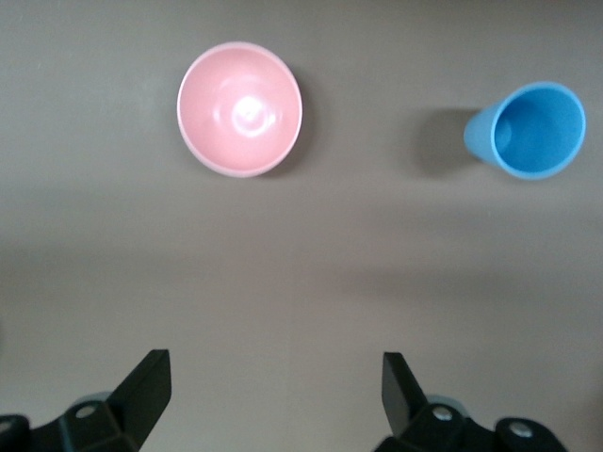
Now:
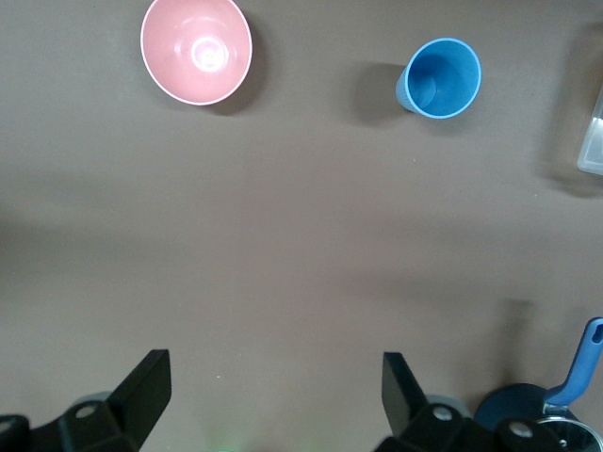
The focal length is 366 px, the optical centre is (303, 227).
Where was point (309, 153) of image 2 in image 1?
[367, 213]
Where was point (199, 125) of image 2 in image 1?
[242, 192]
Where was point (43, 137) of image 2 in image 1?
[76, 215]
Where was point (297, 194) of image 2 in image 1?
[355, 259]
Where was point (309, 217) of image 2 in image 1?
[370, 283]
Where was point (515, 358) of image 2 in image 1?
out of view
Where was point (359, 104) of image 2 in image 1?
[422, 157]
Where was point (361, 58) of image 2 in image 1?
[422, 105]
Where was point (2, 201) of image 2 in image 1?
[37, 284]
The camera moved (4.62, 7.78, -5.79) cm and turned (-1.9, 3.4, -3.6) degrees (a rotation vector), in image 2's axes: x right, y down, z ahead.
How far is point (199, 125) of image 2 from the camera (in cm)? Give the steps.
Match in image 1: (242, 192)
Lens distortion: small
Corrected for the turn = (242, 192) rotated by (1.9, -3.4, 3.6) degrees = (222, 175)
Parallax in y = 175 - 125 = 50 px
Pixels from centre = 175 - 227 = -52 px
Depth = (focal length * move down - pixels from centre * move ahead) / parallax = (366 * 7.78 - (-52) * (-5.79)) / 50 = (2847.48 - 301.08) / 50 = 2546.4 / 50 = 50.9 cm
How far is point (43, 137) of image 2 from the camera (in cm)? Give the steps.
Match in image 1: (76, 215)
Lens distortion: small
Corrected for the turn = (76, 215) rotated by (1.9, -3.4, 3.6) degrees = (46, 187)
Parallax in y = 187 - 137 = 50 px
Pixels from centre = 187 - 227 = -40 px
Depth = (focal length * move down - pixels from centre * move ahead) / parallax = (366 * 7.78 - (-40) * (-5.79)) / 50 = (2847.48 - 231.6) / 50 = 2615.88 / 50 = 52.3 cm
